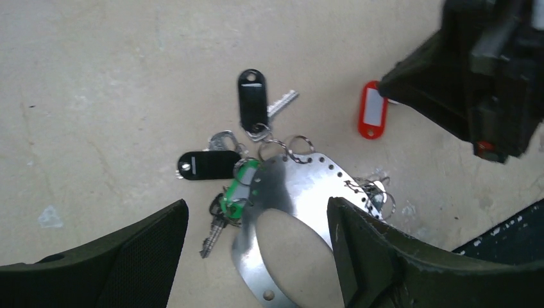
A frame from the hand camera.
Prompt: To shift a zoomed-in viewing window from the red tag located at [373, 113] over to the green-tagged key located at [237, 192], would the window move left or right?
[A] left
[B] right
Response: A

Prompt: Which direction, left or right in the image, do you nudge the silver key located at [280, 104] to move it farther from the red tag located at [373, 113]?
[A] right
[B] left
Response: B

Prompt: With pixel rows counted downward from the top edge, which has the larger row number, the silver key located at [280, 104] or the green-tagged key located at [237, 192]?
[A] the green-tagged key
[B] the silver key
Response: A

